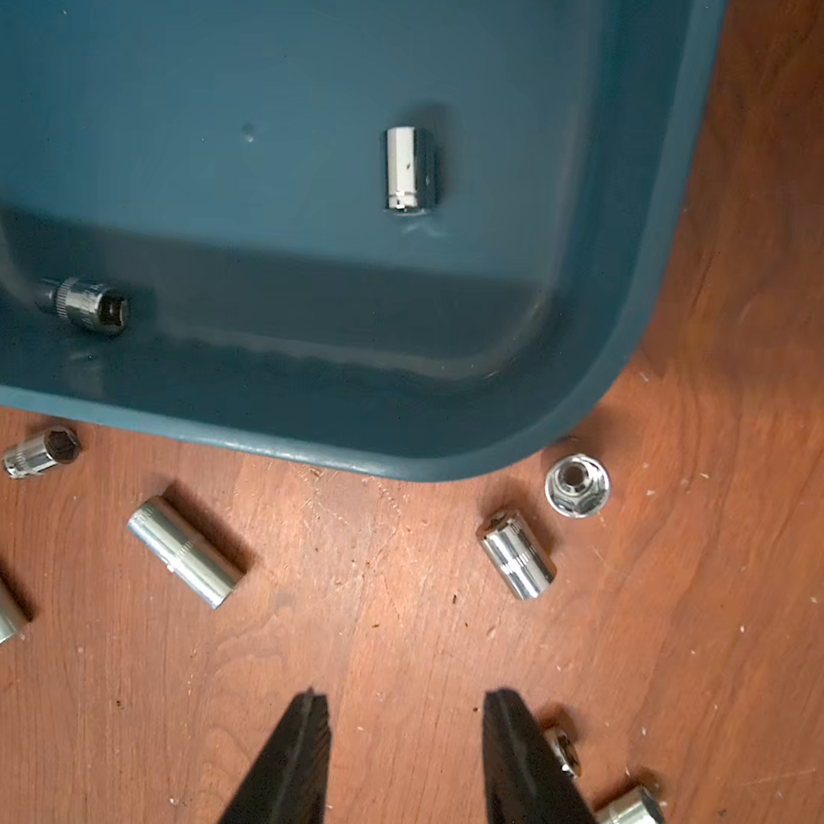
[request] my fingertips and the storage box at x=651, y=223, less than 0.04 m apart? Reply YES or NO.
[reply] NO
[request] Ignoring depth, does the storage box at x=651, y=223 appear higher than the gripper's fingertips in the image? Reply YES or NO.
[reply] YES
